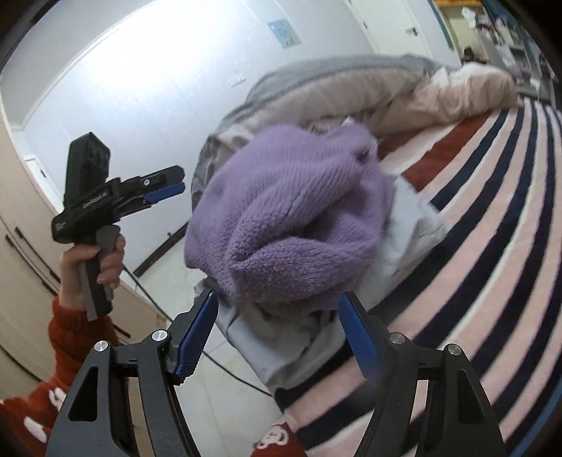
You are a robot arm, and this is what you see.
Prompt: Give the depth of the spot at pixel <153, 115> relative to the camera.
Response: Approximately 172.3 centimeters.

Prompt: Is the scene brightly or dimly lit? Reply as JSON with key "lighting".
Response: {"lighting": "bright"}

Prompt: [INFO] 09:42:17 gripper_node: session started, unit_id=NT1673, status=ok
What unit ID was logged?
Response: NT1673

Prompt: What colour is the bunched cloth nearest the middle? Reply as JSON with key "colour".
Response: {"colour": "purple"}

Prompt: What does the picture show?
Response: A gripper's black jaws hover over a bunched purple cloth on a striped bed, while a hand at the left holds another black device.

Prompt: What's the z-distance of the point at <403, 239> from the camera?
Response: Approximately 20.4 centimeters.

